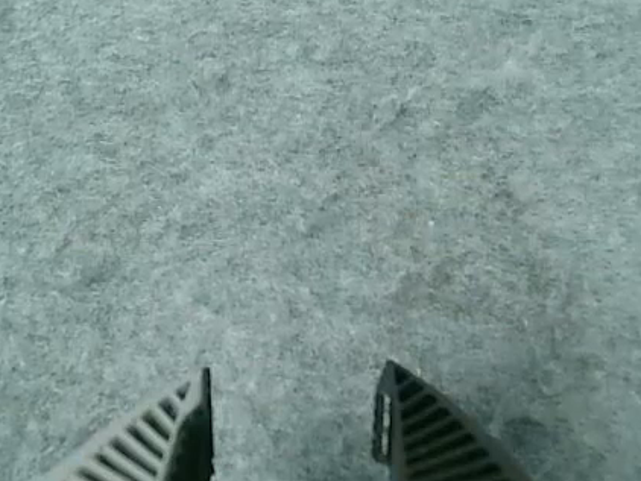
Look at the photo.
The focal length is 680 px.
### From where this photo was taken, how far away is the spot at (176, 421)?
About 10.6cm

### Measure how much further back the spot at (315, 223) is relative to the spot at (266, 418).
About 3.6cm

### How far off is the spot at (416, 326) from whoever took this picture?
About 20.1cm

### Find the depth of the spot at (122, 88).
About 26.3cm

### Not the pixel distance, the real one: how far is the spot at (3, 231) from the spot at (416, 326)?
About 14.0cm

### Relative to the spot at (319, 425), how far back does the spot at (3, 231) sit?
About 4.0cm

